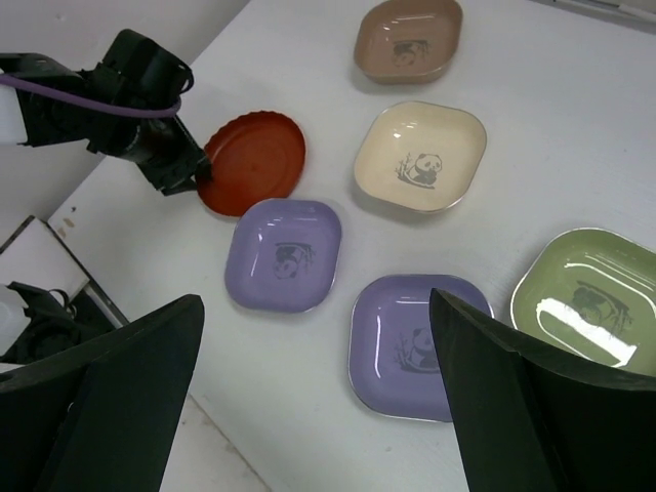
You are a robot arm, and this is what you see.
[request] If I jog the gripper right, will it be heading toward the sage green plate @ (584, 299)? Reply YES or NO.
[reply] YES
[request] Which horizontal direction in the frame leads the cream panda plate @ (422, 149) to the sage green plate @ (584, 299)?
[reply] Right
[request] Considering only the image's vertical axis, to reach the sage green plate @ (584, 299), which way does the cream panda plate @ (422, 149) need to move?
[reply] Down
